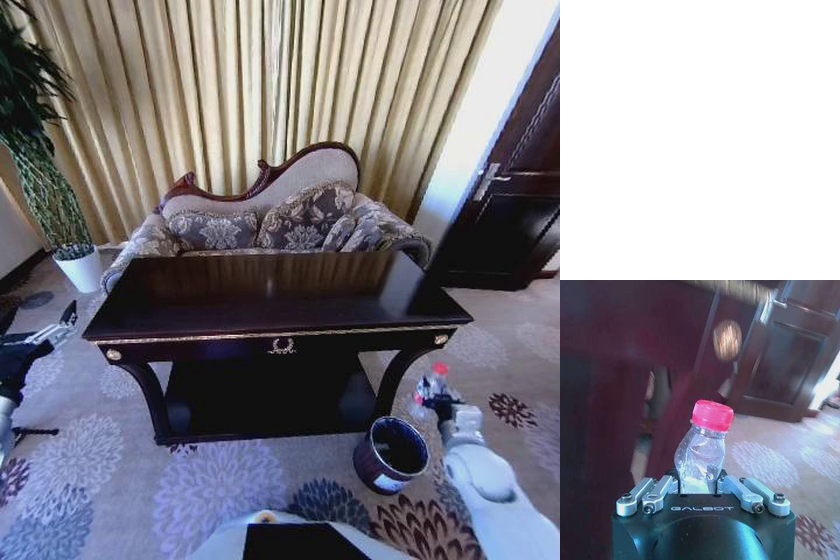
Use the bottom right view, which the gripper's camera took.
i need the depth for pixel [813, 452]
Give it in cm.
185.3 centimeters
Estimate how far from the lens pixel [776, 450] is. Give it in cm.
169.7 centimeters
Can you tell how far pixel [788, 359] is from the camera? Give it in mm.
1955 millimeters
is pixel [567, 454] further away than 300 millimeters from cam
Yes
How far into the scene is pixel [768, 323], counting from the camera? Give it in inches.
69.6 inches
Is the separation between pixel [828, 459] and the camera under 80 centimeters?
No
